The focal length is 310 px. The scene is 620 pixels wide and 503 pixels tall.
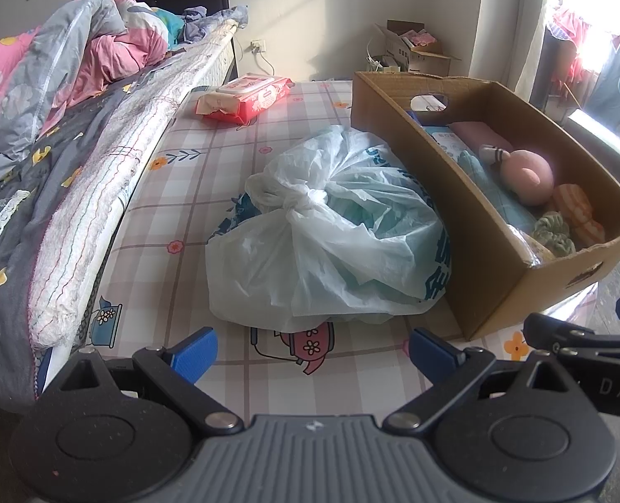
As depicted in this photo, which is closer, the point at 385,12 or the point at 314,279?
the point at 314,279

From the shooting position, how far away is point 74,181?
340mm

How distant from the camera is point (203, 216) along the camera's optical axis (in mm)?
359

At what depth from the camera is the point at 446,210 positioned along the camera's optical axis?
24.5 cm

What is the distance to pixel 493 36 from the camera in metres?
1.10

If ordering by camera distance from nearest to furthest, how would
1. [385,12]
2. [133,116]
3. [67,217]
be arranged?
[67,217], [133,116], [385,12]

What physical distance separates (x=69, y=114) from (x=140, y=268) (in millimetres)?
842

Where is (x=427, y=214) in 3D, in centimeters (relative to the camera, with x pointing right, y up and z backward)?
(9.0, 2.9, -22.3)

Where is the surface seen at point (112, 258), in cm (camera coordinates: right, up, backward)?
(-23.8, -0.8, -31.8)

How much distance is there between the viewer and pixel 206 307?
0.914 feet

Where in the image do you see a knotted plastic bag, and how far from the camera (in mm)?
(331, 241), 213 mm

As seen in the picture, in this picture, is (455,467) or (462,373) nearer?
(455,467)

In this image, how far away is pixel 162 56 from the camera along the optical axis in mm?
856

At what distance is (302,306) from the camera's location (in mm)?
209

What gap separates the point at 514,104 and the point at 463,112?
9.7cm

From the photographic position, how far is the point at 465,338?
0.25m

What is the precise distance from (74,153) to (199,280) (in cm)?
43.8

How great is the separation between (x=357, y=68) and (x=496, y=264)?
2000 mm
